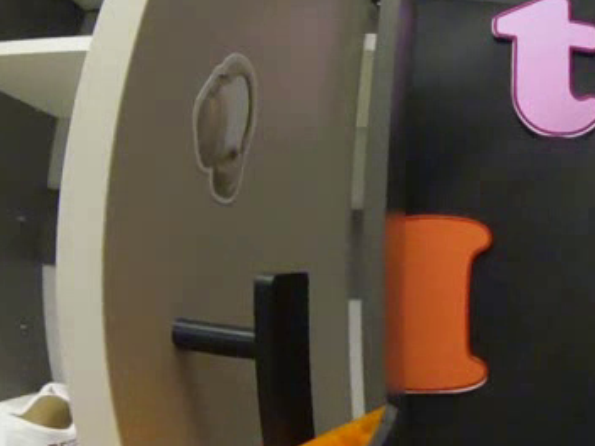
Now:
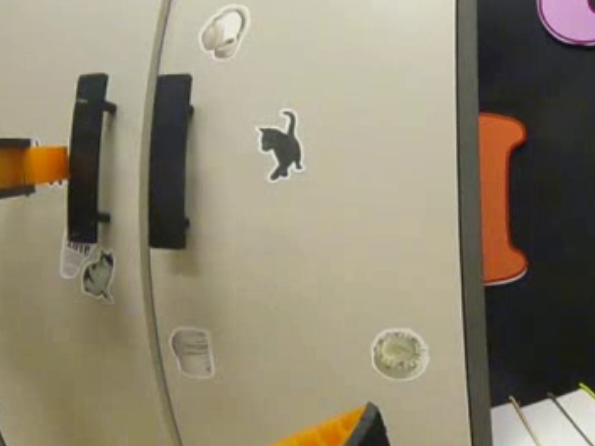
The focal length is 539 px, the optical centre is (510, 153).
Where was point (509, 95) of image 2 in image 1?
[473, 194]
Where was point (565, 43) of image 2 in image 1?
[540, 134]
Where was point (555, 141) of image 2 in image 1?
[523, 246]
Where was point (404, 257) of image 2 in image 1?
out of view
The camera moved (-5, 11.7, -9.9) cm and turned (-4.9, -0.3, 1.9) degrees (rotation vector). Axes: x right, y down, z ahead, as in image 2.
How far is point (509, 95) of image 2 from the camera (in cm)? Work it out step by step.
Match in image 1: (473, 194)
Lens distortion: too large to triangulate
Depth ≈ 95.1 cm
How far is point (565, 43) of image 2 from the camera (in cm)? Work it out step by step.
Match in image 1: (540, 134)
Lens distortion: too large to triangulate
Depth ≈ 98.2 cm
